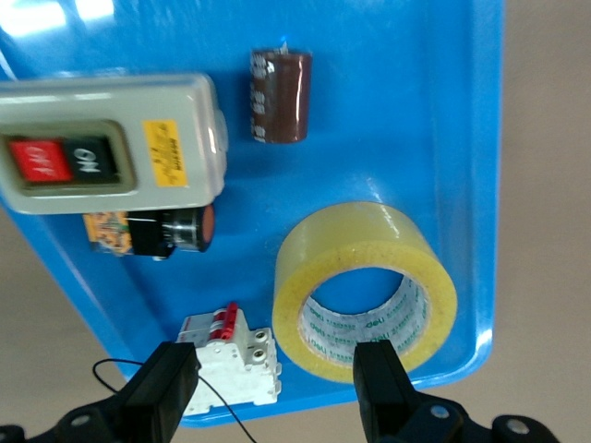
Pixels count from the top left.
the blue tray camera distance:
7.1 inches
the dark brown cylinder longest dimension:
1.7 inches
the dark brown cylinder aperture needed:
1.1 inches
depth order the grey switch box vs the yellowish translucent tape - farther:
The yellowish translucent tape
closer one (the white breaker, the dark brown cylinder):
The dark brown cylinder
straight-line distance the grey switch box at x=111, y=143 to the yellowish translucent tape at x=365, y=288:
7.4 inches
